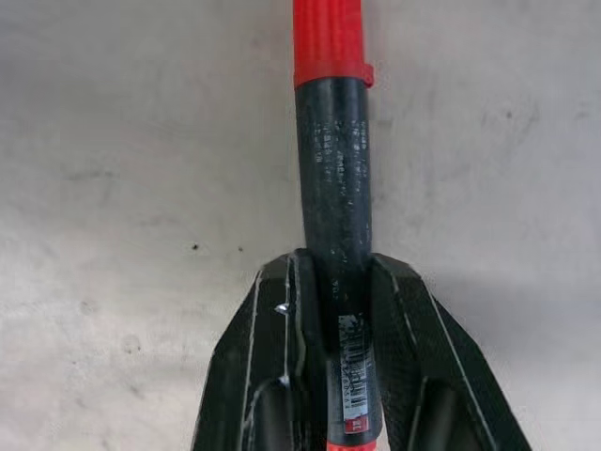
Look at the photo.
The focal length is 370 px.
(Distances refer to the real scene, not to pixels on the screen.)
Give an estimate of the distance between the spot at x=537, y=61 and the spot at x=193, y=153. 0.092 m
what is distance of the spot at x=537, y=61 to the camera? 0.096 m
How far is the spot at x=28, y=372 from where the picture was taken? 0.104 m
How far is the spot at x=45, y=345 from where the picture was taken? 0.102 m
